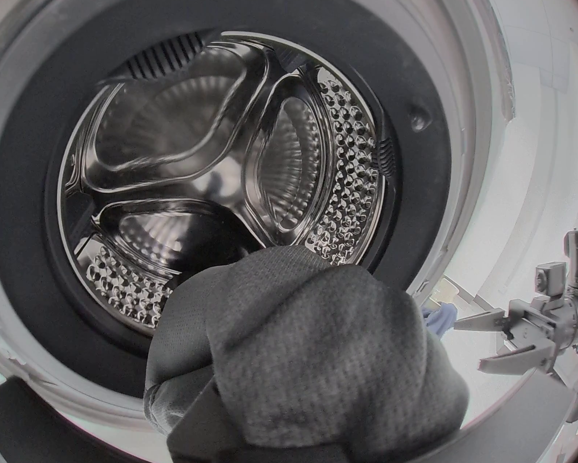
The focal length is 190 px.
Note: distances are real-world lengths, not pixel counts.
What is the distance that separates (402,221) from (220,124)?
0.289 m

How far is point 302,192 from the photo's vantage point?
44.7cm

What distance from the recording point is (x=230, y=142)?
282 mm

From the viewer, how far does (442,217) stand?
0.437ft

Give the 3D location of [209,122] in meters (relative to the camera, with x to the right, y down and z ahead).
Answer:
(-0.122, -0.172, 0.255)

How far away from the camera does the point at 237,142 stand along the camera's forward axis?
0.288 meters

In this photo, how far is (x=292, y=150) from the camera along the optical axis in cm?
38.8

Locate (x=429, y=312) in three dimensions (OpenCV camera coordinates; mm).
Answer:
(423, 239, 472)

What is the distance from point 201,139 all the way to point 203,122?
2.7 centimetres

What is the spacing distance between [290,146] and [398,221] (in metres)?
0.285

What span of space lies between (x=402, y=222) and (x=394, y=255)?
36mm

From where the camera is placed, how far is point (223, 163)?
28.9cm

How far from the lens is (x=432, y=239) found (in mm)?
146

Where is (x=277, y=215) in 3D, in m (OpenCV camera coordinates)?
(-0.025, -0.037, 0.435)

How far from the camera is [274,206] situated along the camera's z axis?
0.417m

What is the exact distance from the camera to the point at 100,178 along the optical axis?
21.7 centimetres
